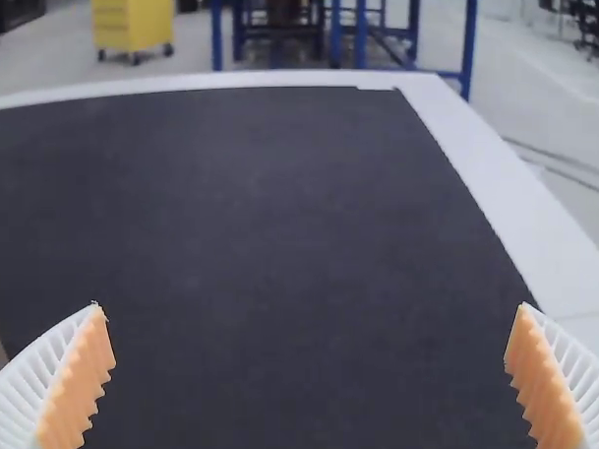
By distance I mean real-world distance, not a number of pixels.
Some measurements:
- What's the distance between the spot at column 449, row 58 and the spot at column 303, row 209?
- 168 in.
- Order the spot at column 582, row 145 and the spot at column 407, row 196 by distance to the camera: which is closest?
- The spot at column 407, row 196.
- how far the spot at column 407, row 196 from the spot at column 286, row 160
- 6 in.
